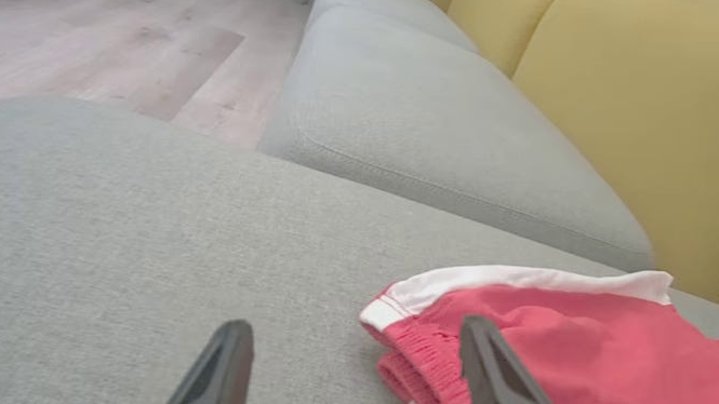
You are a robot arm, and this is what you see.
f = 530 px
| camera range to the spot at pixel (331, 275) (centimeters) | 31.5 |
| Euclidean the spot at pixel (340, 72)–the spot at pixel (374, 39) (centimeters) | 32.3 |
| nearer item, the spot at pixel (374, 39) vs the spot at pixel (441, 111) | spot at pixel (441, 111) |
